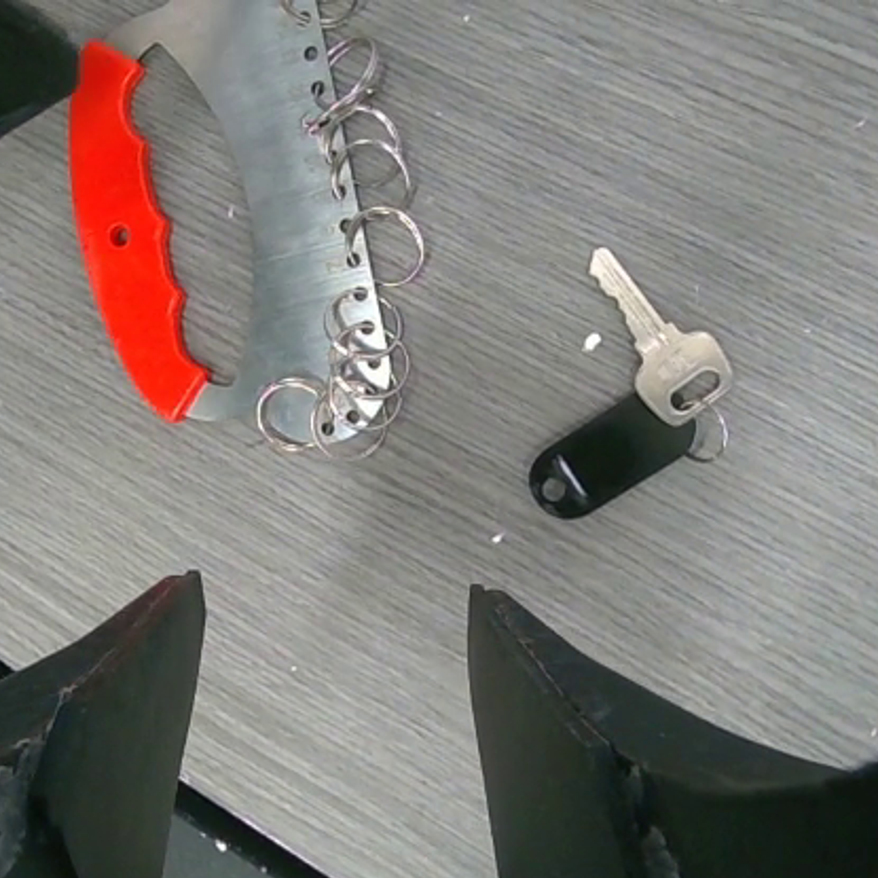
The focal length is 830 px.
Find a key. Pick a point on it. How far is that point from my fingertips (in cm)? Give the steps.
Where the fingertips would meet: pixel (330, 607), depth: about 14.9 cm
Key: pixel (678, 358), depth: about 22.4 cm
Ahead = object depth - fingertip depth = 22.4 - 14.9 = 7.5 cm
Right of the fingertips: about 9.3 cm
Down from the fingertips: about -5.8 cm
Distance = sqrt(ahead^2 + right^2 + down^2) = sqrt(7.5^2 + 9.3^2 + (-5.8)^2) = 13.3 cm
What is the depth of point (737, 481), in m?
0.227
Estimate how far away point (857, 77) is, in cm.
20.7
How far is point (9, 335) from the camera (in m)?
0.274
